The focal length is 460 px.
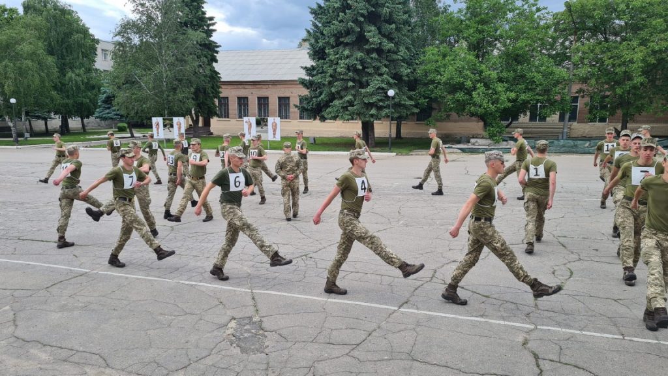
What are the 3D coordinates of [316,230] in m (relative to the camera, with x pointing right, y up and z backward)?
(-0.36, -0.90, -9.67)

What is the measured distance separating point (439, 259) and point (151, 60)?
3591 cm

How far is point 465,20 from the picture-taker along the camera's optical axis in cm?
2970

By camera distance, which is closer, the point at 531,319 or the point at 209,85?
the point at 531,319

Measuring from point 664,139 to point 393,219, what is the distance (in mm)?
24387

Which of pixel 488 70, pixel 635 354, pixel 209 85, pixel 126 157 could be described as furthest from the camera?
pixel 209 85

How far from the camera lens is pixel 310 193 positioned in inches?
564

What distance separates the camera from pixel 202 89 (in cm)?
4019

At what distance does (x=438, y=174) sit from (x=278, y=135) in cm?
1700

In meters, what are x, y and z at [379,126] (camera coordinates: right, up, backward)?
(4.16, 5.60, -42.03)

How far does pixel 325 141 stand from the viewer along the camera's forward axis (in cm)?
3734

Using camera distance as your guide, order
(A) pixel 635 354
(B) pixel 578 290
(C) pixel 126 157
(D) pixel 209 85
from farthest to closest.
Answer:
(D) pixel 209 85, (C) pixel 126 157, (B) pixel 578 290, (A) pixel 635 354

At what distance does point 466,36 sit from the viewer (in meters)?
29.2

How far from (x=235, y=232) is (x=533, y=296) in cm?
411

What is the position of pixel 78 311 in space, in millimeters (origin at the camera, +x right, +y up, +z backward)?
(-3223, -1560, -5781)

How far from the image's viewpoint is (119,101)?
3688 cm

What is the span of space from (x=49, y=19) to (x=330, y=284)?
47584mm

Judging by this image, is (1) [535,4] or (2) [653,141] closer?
(2) [653,141]

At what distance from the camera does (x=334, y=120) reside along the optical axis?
30438 millimetres

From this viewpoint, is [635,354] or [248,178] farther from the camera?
[248,178]

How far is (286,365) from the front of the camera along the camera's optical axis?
4516mm

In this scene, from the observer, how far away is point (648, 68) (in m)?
27.1

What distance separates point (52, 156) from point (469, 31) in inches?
1035
